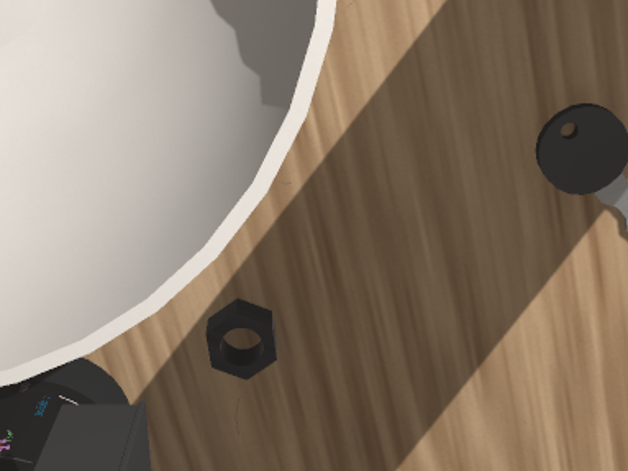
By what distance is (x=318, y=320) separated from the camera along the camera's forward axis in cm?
24.6

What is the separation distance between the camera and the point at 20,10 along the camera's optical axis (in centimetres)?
21.1

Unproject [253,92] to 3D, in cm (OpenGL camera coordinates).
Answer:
(-1.1, 2.6, -17.9)

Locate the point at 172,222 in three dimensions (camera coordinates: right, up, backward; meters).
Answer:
(-0.027, 0.002, -0.185)

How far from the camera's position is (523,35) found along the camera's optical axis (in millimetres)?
220

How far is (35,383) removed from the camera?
0.231m

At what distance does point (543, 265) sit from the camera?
0.242m

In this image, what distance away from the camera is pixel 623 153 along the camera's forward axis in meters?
0.228

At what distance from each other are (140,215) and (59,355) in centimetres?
3.2

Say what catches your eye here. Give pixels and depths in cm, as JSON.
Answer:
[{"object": "nut", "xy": [236, 356], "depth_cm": 24.4}, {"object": "key", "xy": [602, 176], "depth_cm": 23.0}]

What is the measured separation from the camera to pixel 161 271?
177 millimetres

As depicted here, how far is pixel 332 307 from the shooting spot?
0.244 m

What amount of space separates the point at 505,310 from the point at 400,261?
0.099ft
